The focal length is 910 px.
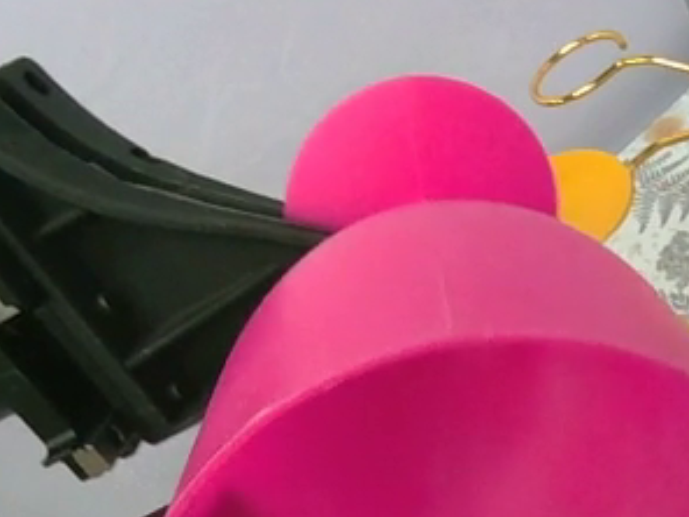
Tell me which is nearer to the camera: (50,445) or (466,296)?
(466,296)

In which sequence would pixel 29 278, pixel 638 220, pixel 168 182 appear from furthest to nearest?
pixel 638 220 → pixel 168 182 → pixel 29 278

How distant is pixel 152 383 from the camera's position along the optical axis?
9.85 inches

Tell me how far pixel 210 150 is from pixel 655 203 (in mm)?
387

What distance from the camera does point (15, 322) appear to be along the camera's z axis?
0.24 m

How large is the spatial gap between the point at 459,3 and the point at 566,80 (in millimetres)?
141

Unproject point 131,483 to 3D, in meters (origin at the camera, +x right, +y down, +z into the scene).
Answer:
(-0.197, 0.211, 0.869)

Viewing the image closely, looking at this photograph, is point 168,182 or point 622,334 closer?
point 622,334

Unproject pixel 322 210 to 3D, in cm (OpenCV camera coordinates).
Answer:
(-0.5, -1.2, 24.5)

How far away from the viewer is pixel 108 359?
244mm

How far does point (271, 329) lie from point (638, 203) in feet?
2.48

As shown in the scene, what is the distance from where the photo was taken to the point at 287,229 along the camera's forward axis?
0.802 ft

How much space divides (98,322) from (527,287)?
0.545ft

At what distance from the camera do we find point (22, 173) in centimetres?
23.1

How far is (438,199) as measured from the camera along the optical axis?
9.42 inches

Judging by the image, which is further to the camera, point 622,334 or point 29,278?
point 29,278

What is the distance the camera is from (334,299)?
0.358ft

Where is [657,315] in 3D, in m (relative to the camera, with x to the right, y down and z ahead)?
(0.037, 0.006, 0.104)

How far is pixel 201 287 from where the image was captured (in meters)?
0.25

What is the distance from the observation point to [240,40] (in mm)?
780

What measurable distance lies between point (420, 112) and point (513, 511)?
0.420ft

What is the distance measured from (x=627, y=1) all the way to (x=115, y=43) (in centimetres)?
48.2

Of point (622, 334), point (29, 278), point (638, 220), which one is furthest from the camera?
point (638, 220)
